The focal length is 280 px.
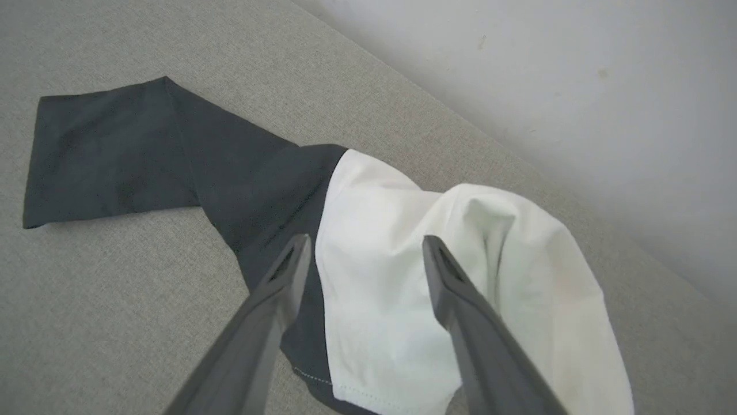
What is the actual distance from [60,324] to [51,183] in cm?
11.1

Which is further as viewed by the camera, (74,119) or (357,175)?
(74,119)

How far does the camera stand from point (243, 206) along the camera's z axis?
22.4cm

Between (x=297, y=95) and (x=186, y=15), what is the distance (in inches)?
6.27

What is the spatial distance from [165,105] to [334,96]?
0.15 meters

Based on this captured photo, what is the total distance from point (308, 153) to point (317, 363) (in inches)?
6.40

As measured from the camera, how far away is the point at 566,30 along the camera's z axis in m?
0.26

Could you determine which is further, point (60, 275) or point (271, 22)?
point (271, 22)

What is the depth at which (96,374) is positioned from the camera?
0.19m

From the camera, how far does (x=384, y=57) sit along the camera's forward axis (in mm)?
430

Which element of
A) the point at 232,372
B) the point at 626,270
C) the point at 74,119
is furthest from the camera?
the point at 626,270

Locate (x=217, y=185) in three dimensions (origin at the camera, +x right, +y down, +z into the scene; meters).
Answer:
(-0.120, -0.016, 0.228)

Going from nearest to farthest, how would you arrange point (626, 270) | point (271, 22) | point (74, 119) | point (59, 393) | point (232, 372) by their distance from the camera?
point (232, 372) → point (59, 393) → point (74, 119) → point (626, 270) → point (271, 22)

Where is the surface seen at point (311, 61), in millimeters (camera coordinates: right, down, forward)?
(-57, -149, 292)

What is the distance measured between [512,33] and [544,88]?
73mm

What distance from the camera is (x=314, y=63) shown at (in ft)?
0.96

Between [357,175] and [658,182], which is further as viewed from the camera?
[658,182]

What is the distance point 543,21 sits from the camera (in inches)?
10.32

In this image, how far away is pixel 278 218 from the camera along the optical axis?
0.23m

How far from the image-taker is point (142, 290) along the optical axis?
20.1 centimetres

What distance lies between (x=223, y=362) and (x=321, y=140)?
218mm

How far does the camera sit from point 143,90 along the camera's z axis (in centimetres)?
25.0

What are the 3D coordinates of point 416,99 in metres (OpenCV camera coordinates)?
(0.051, -0.111, 0.293)
